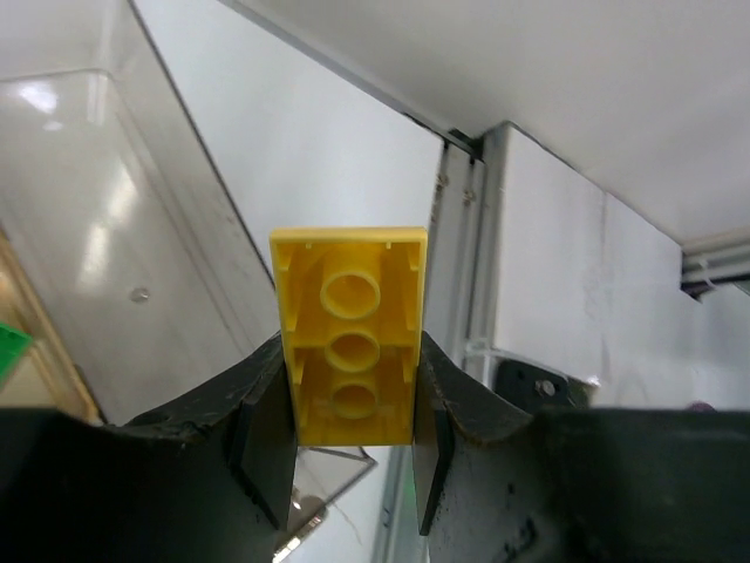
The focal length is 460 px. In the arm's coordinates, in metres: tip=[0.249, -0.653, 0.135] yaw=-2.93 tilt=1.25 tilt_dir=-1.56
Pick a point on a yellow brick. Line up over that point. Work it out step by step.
Yellow brick: at (348, 317)
Where the gripper would land: (252, 372)
Offset right in the image ≈ -0.021 m (measured in the arm's xy plane; from this camera angle, the point appears right of the landing spot)
Offset up in the image ≈ -0.004 m
Image right, in the arm's axes = (cos(yaw), sin(yaw)) = (cos(-2.93), sin(-2.93)) = (-0.978, -0.210)
Image up, in the arm's axes = (-sin(yaw), cos(yaw)) = (0.210, -0.978)
Move = offset right × image right + offset up × image up = -0.021 × (-0.978, -0.210) + (-0.004) × (0.210, -0.978) = (0.020, 0.008) m
Goal = tip + move = (0.249, -0.653) + (0.020, 0.008) = (0.269, -0.645) m
Length of the move = √(0.020² + 0.008²) = 0.022 m
Lined up before moving (within 0.02 m)? 0.022 ≥ 0.02, so no
